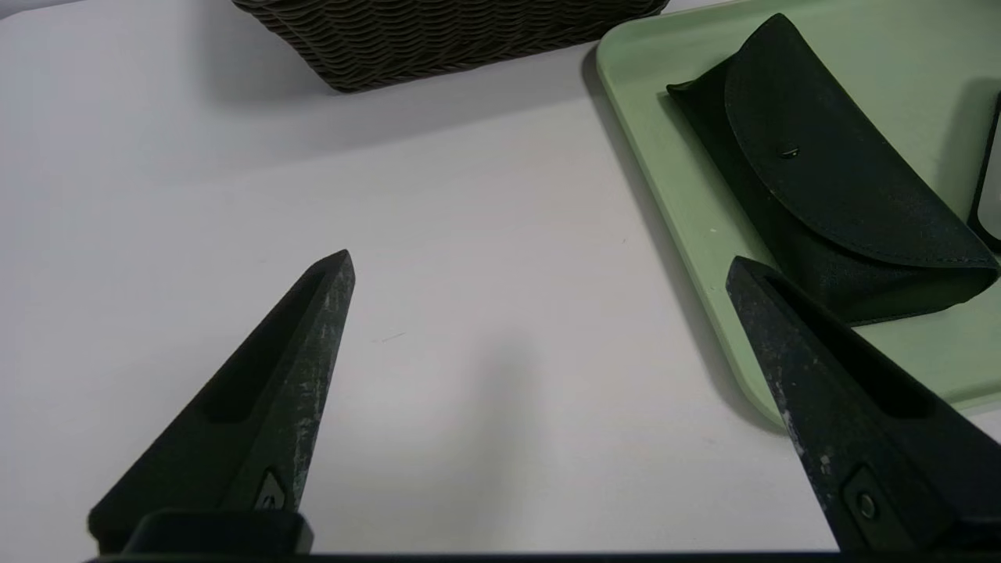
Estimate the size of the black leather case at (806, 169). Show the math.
True span ≈ 16.3 cm
Edge pixels: (716, 65), (929, 311)
Apparent span = sqrt((929 - 716)^2 + (311 - 65)^2) = 325 px
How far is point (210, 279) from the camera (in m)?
0.268
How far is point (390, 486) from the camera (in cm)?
21.5
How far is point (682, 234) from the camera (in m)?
0.255
